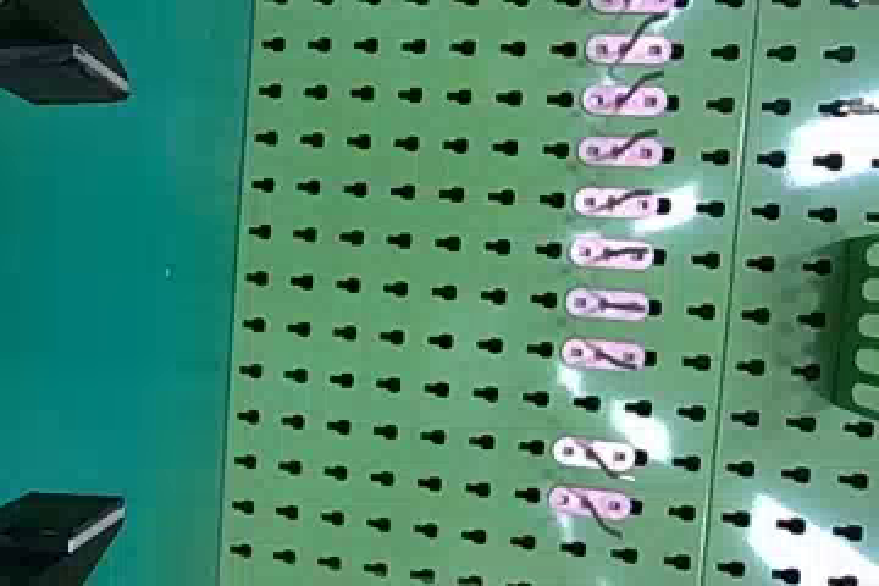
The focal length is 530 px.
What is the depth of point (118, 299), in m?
0.445
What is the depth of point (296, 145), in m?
0.680
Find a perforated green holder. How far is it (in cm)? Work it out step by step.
Pixel: (868, 347)
Endpoints: (865, 238), (865, 413)
Size in the image = 413 - 238 = 175 px
Real size ≈ 19.0 cm
Distance = focal length · real size / size in the image = 530 · 19.0 / 175 = 57.5 cm
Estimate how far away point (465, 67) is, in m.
0.656
